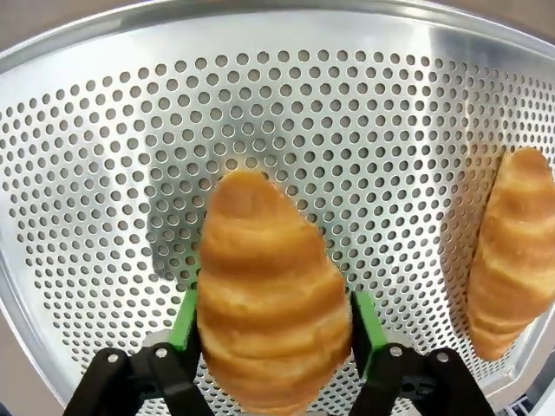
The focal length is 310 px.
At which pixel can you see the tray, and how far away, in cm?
(114, 147), 11.8 cm

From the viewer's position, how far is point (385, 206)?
5.63 inches

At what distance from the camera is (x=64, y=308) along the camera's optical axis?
5.51 inches

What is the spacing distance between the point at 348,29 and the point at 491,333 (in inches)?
7.17

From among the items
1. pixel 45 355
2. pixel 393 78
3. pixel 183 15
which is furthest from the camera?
pixel 45 355

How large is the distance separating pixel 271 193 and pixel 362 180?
0.166 feet

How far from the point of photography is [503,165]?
13.6cm

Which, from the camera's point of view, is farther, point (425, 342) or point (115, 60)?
point (425, 342)

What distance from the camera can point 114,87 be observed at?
0.356 ft

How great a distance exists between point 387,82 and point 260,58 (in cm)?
5.5

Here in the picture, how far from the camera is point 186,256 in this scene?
0.14 metres

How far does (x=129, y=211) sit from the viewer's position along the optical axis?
12.8 cm

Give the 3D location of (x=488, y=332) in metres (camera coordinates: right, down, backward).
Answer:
(0.127, 0.071, -0.151)

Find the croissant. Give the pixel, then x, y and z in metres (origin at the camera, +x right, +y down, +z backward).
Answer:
(512,251), at (0.117, 0.018, -0.127)

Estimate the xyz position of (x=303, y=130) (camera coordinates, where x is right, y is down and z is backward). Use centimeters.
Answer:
(1.0, -3.5, -12.6)

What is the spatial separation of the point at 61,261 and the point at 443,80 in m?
0.21

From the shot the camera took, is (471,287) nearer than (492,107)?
No

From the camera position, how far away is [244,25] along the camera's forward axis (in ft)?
0.35

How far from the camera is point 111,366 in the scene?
0.270 ft
